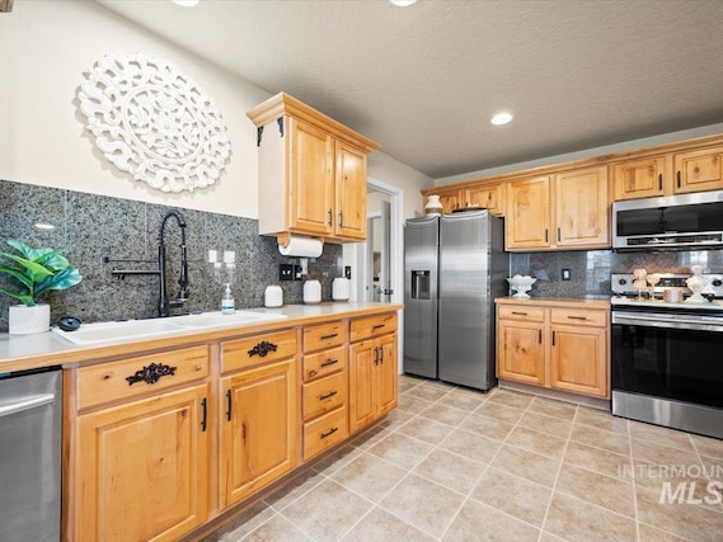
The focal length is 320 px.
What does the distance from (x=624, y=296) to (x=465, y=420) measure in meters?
1.96

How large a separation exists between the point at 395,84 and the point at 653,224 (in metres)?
2.43

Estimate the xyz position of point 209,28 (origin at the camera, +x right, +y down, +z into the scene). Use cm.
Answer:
(-81, -130, 174)

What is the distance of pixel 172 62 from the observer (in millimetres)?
1856

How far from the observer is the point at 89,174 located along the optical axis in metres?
1.58

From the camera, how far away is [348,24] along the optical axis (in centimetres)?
170

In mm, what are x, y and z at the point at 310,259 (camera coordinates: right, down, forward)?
(-415, -93, 2663)

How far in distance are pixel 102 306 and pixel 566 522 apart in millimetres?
2435

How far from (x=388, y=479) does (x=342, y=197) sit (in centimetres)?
188

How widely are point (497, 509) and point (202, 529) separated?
4.50 feet

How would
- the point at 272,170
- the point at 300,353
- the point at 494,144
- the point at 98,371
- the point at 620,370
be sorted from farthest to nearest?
the point at 494,144, the point at 620,370, the point at 272,170, the point at 300,353, the point at 98,371

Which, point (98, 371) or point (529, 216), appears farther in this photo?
point (529, 216)

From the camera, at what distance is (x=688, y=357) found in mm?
2307

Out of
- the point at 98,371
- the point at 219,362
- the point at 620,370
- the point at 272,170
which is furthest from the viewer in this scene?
the point at 620,370

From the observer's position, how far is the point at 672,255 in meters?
2.85

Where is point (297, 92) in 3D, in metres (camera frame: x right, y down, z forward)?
(-0.46, -1.30, 2.35)

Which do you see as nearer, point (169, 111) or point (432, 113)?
point (169, 111)

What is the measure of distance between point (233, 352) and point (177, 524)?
666 mm

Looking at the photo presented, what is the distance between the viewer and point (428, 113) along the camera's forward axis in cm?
263

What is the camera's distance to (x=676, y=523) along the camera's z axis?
1.47 m

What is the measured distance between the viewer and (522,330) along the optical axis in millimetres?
3085

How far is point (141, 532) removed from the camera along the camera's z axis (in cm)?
118

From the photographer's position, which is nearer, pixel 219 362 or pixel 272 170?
pixel 219 362
